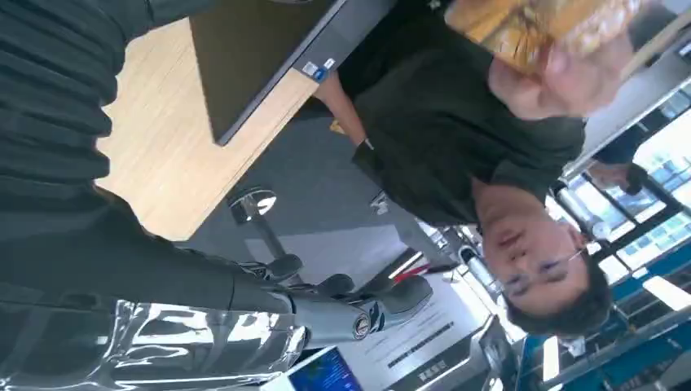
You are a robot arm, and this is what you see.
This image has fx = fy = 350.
### Which sits in front relative to the camera, point column 127, row 137 or point column 473, row 362? Tell me briefly.
Closer: point column 127, row 137

### Range to point column 133, row 191? Tell me briefly.
Close to 0.537 m.

### Is point column 644, row 58 nearer than 3 m to the camera or not? Yes or no?
yes

### Report the point-to-point distance between point column 473, row 362 and point column 169, row 114. Tell me briefly.
Just about 6.915 m.

### How far into the scene is point column 184, row 139, counting from the camera? Tell me briefly.
Depth: 0.516 m.

### Give me the range from the camera to point column 265, row 117. Tell me briefly.
Estimated at 0.586 m.

### How far off is point column 265, row 117 from point column 184, row 139? Tell me briefly.
About 0.133 m.

### Distance of point column 169, row 114 from camera < 0.6 m? Yes or no?
yes

